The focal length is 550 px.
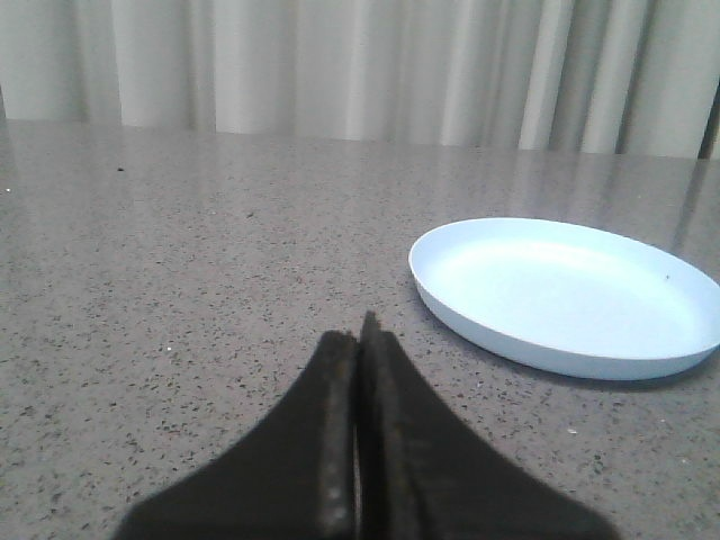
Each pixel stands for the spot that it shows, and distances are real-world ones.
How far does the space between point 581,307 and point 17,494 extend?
0.298 metres

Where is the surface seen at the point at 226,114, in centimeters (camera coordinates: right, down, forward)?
(-18.2, -17.8, 75.1)

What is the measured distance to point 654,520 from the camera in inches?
7.70

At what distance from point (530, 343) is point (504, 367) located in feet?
0.071

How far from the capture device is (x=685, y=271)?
35.7 centimetres

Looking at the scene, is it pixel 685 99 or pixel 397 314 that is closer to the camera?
pixel 397 314

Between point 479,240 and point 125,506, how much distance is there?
291 mm

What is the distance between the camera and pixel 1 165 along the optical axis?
0.548 metres

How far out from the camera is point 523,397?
256 mm

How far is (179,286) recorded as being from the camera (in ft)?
1.102

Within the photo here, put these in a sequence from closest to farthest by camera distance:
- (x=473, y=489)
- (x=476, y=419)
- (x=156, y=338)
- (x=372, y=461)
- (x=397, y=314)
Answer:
(x=473, y=489)
(x=372, y=461)
(x=476, y=419)
(x=156, y=338)
(x=397, y=314)

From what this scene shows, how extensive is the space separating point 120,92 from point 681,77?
73.8cm

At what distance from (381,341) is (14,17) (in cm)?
79.7

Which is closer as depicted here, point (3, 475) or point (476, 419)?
point (3, 475)

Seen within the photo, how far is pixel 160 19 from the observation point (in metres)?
0.712

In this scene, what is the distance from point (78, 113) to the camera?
0.764 m

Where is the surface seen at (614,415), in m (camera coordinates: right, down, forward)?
(0.113, 0.076, 0.248)

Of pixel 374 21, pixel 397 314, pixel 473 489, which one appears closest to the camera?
pixel 473 489

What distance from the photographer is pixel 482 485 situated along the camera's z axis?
66 mm

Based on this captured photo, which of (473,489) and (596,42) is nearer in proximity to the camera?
(473,489)

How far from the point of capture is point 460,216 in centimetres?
48.7

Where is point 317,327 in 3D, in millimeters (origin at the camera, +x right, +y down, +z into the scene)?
(-24, 45, 301)

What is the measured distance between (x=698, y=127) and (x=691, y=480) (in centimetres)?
66.9
